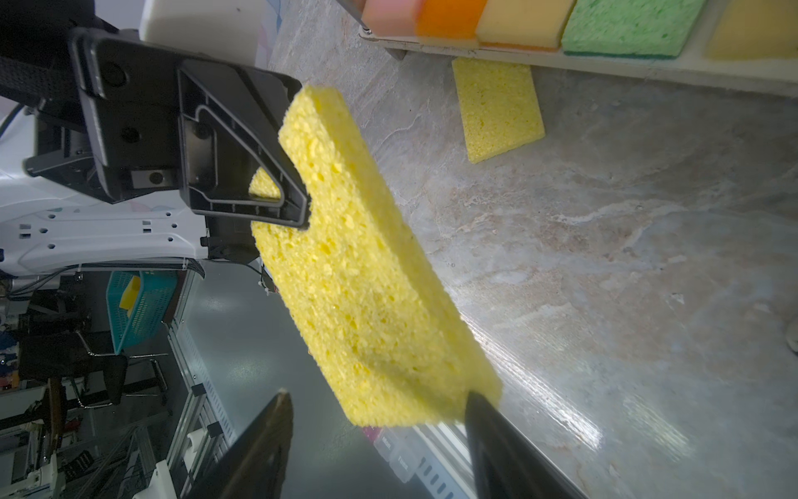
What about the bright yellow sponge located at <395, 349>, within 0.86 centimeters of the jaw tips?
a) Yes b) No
b) No
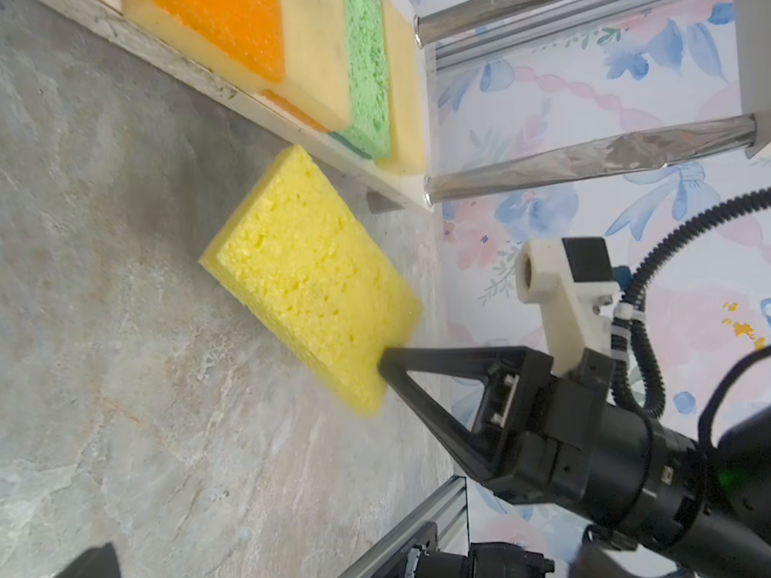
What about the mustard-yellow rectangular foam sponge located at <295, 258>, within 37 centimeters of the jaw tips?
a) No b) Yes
b) Yes
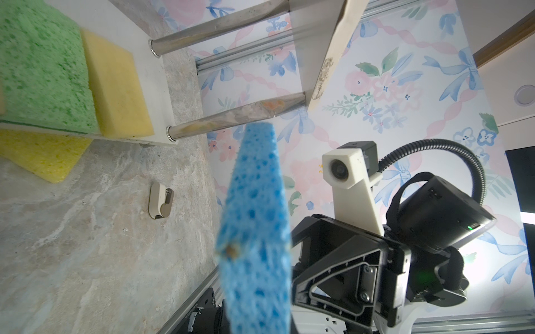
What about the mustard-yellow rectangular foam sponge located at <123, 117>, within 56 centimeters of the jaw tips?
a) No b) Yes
b) Yes
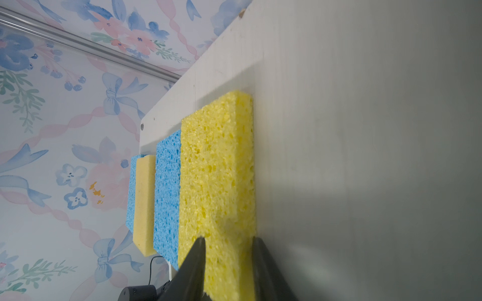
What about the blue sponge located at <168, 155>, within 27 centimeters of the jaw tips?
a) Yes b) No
a) Yes
